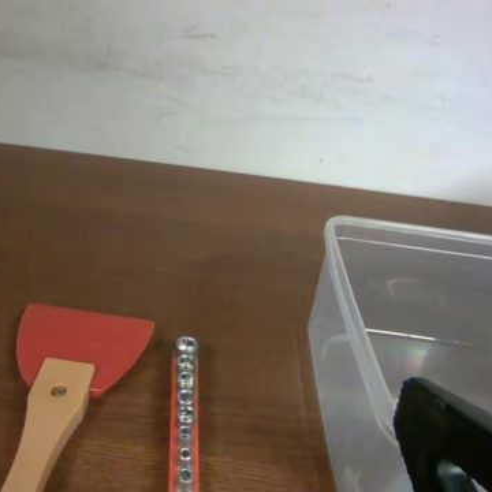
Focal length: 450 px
Input: hmm, the wooden handle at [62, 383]... left of my hand or right?
Output: Left, that's it.
Input: What depth would a depth sensor at the camera report for the wooden handle? [meters] A rough figure will do.
Output: The camera is 0.28 m from the wooden handle.
